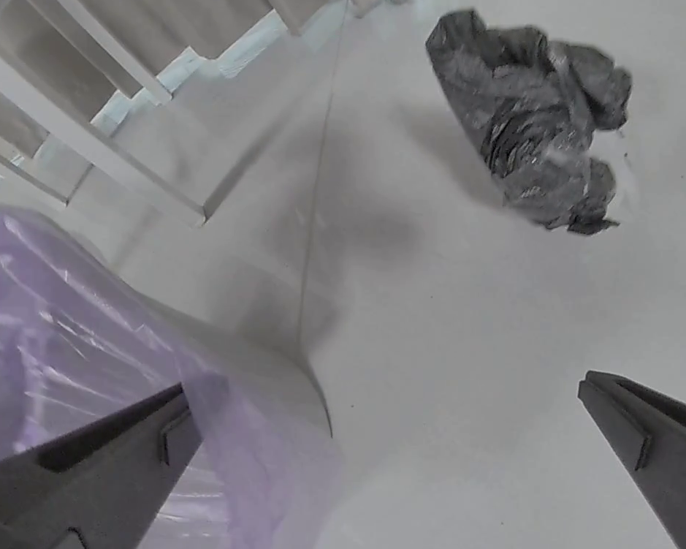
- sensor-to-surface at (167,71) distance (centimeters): 71.8
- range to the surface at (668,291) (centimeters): 22.0
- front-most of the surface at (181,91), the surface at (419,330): surface at (419,330)
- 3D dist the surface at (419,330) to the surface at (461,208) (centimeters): 11.4
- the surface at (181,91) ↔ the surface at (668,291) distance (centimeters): 81.8
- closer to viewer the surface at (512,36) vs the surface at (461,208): surface at (512,36)
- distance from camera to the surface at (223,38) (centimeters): 58.7
